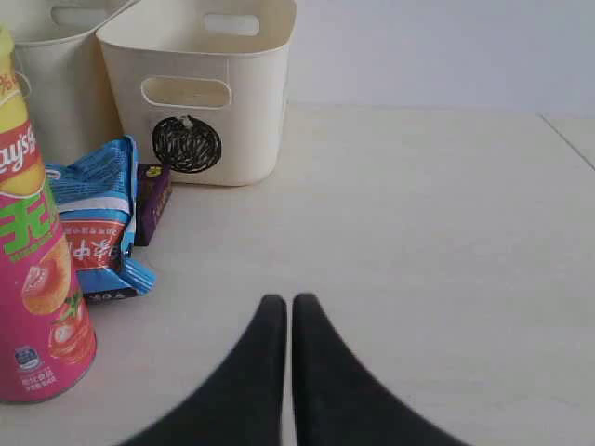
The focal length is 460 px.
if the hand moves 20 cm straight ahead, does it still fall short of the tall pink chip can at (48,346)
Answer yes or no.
No.
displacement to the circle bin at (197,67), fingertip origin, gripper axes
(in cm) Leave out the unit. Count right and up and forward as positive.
(-7.9, 4.4, 30.4)
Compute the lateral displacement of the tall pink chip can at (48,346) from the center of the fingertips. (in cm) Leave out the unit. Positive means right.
-13.6
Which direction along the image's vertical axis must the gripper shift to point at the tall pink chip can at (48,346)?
down
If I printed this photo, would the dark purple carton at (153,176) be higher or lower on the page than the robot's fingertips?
Higher.
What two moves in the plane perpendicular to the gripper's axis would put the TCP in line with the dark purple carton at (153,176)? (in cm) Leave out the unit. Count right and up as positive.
(-12.9, -5.4)
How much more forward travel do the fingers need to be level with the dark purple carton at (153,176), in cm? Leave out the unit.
31.3
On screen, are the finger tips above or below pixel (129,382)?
Above.
